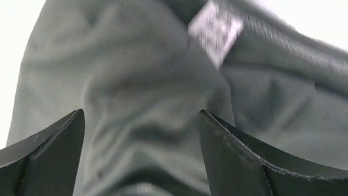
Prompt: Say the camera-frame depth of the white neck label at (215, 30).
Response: Around 13.1 centimeters.

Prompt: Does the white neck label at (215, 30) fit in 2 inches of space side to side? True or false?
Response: True.

